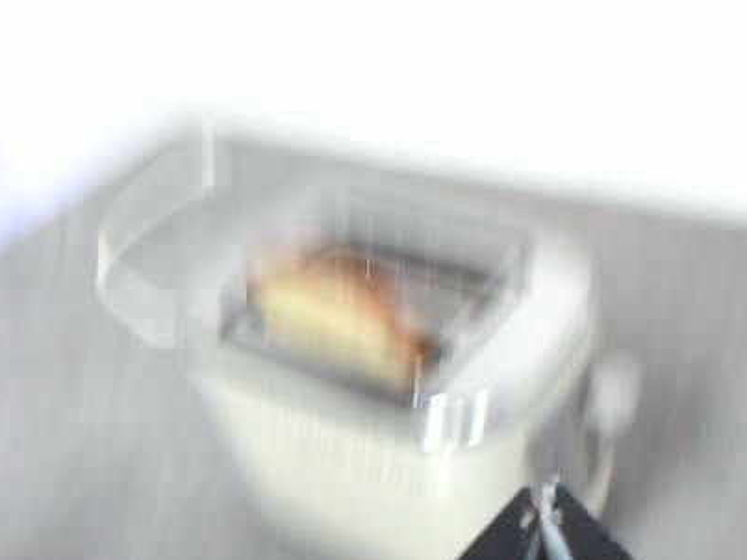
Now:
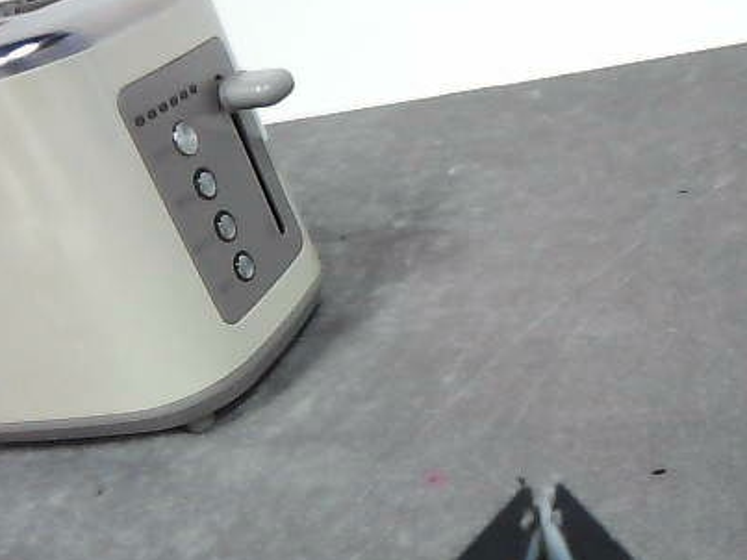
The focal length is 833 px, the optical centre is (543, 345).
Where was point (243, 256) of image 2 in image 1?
hidden
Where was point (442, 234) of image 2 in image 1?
[713, 436]
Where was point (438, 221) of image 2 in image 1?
[712, 415]
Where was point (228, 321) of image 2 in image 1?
hidden
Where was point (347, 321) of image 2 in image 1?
[625, 520]
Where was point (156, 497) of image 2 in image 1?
out of view
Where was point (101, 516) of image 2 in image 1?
out of view
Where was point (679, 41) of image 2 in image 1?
out of view
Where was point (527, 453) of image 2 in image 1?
out of view
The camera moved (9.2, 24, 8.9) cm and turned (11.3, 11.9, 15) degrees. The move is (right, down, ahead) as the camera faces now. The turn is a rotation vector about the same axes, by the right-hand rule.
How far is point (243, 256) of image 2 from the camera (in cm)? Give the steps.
Match in image 1: hidden, so can't triangulate
Depth ≈ 38.8 cm
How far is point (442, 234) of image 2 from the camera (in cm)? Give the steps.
Match in image 1: (713, 436)
Lens distortion: small
Corrected for the turn = (713, 436) rotated by (-11.3, -11.9, -15) degrees = (582, 577)
Disparity in y = 577 - 234 = 343 px
Pixels from centre = 577 - 345 = 232 px
Depth = (focal length * move down - pixels from centre * move ahead) / disparity = (833 * 24 - 232 * 8.9) / 343 = (19992 - 2064.8) / 343 = 17927.2 / 343 = 52.3 cm
